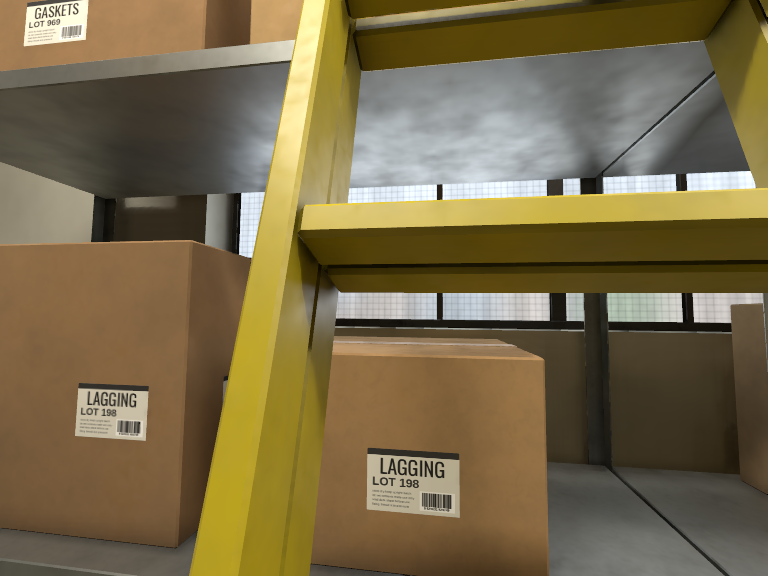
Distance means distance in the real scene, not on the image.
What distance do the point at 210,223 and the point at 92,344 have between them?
613mm

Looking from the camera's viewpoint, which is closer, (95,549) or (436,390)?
(436,390)

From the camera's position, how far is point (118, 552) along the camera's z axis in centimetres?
52.1

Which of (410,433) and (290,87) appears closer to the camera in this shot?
(290,87)

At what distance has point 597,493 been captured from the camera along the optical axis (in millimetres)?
710

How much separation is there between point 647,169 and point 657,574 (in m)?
0.770

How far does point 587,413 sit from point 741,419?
28.2 cm

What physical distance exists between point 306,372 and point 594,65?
21.27 inches

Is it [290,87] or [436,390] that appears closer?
[290,87]

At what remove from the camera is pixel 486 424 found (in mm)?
477

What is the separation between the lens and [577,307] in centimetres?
105.0

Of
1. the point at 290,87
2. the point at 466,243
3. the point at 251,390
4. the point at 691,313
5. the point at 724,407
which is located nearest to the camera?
the point at 251,390

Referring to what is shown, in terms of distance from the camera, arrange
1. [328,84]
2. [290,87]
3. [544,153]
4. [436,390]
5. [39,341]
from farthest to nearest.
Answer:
[544,153] > [39,341] > [436,390] > [328,84] > [290,87]

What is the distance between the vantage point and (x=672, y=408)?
87.2 cm

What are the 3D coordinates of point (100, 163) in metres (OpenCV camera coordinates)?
(-0.637, -0.280, 0.838)

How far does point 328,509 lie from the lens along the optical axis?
49.9 centimetres

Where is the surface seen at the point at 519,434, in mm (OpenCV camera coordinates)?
(171, 185, 470)

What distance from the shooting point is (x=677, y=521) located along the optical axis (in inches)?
24.20

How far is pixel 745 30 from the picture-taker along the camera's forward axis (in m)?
0.340

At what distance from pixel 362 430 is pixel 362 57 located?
0.460m

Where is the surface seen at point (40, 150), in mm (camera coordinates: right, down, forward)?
(-713, -285, 774)

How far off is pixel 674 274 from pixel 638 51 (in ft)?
1.209

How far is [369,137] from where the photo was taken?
0.703 m
